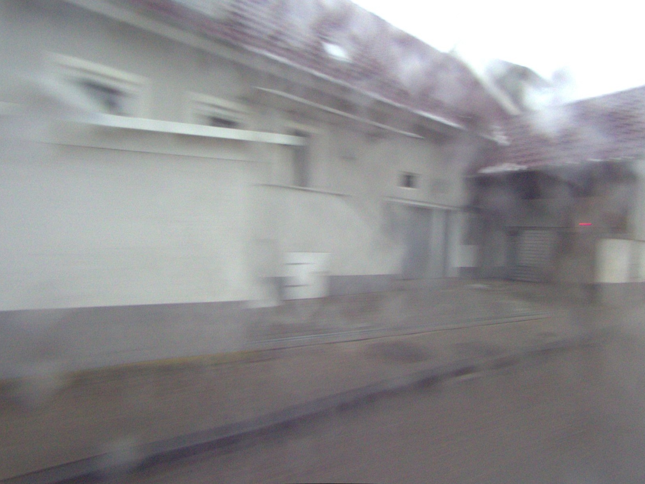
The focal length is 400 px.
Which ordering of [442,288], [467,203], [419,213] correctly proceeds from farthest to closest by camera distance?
[467,203]
[419,213]
[442,288]

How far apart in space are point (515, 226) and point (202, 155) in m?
14.7

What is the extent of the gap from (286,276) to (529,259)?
994 centimetres

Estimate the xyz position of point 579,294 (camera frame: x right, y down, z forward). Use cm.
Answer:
(650, 128, 984)

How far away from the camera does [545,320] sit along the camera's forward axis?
7045 mm

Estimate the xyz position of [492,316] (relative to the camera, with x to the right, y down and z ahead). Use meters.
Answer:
(3.06, 1.28, 7.03)

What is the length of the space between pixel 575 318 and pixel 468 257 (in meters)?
6.52

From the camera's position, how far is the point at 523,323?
6.84 m

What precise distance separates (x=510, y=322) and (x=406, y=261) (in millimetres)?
5291

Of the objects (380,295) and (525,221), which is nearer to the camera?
(380,295)

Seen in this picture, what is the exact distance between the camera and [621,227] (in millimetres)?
9763

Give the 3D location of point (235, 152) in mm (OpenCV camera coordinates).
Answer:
(-986, -979, 4548)

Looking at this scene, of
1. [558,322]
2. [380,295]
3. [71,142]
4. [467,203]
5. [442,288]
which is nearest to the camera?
[71,142]

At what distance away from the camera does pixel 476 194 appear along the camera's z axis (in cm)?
1406

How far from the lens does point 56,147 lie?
3.73 metres

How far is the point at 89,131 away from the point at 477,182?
38.9 ft

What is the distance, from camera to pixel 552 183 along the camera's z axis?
14.8m

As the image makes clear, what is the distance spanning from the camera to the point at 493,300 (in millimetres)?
8624

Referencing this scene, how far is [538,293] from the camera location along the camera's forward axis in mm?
10043

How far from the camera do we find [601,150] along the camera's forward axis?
32.7ft

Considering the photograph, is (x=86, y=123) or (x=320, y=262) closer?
(x=86, y=123)

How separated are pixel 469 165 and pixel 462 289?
5.01 metres

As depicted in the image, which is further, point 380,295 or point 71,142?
point 380,295
